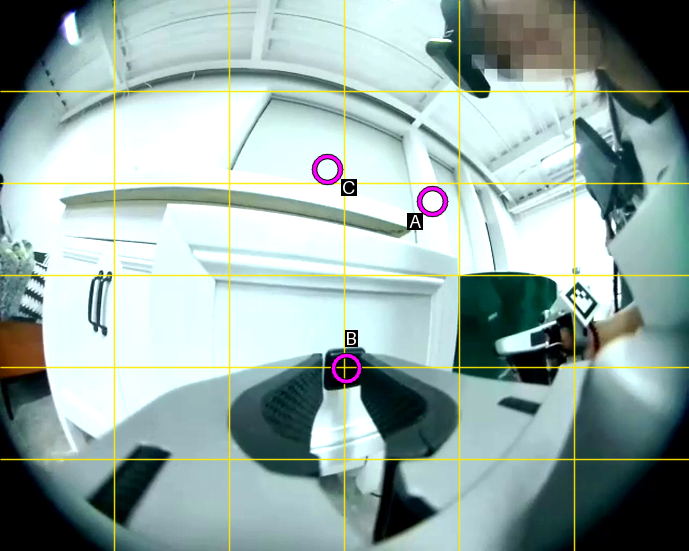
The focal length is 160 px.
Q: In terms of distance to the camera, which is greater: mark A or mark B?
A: mark A
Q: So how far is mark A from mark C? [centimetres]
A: about 92.7 cm
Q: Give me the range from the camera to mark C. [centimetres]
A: about 112.1 cm
